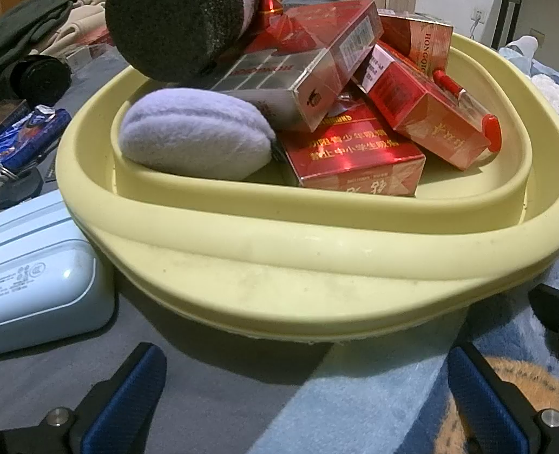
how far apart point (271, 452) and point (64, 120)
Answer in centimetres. 25.4 centimetres.
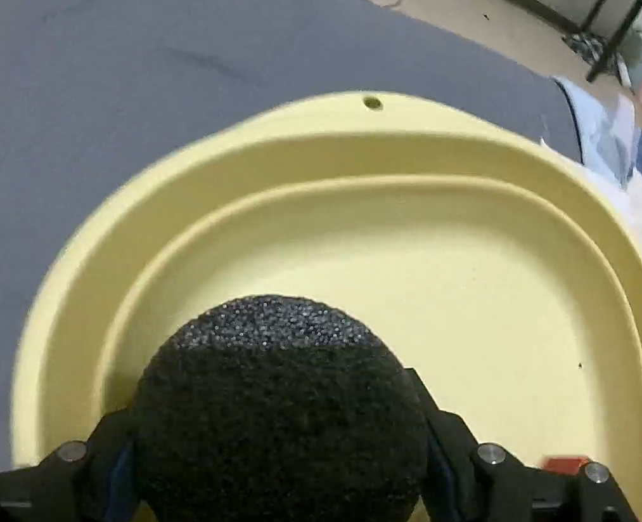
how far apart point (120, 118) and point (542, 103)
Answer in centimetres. 24.5 centimetres.
